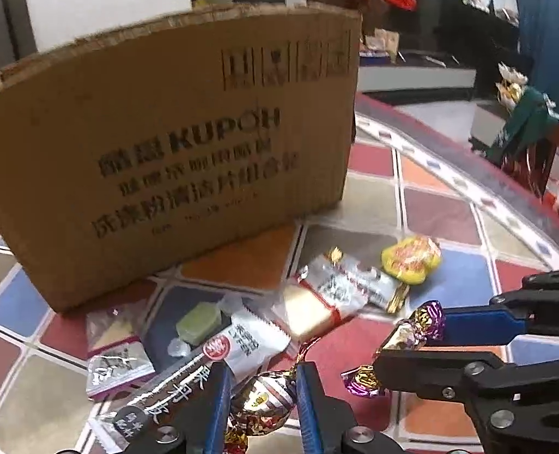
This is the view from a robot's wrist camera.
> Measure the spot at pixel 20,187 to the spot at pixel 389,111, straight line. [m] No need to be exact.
I get 0.43m.
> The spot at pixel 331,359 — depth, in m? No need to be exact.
0.17m or so.
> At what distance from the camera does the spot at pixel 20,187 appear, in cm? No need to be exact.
About 13cm from the camera.
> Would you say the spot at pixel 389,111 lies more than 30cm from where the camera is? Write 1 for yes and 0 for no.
1
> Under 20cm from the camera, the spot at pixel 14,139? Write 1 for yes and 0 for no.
1
